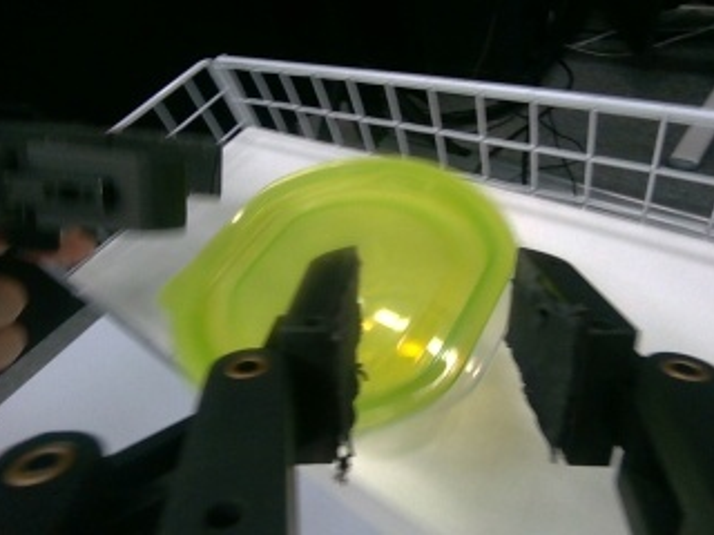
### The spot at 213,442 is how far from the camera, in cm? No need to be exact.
~6 cm

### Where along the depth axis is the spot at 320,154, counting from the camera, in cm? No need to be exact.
~30 cm

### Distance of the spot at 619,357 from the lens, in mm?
~69 mm

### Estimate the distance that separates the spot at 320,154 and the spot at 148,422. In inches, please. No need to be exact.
~12 in

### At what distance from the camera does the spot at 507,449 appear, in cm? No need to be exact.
~16 cm

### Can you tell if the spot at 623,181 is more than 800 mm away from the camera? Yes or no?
Yes

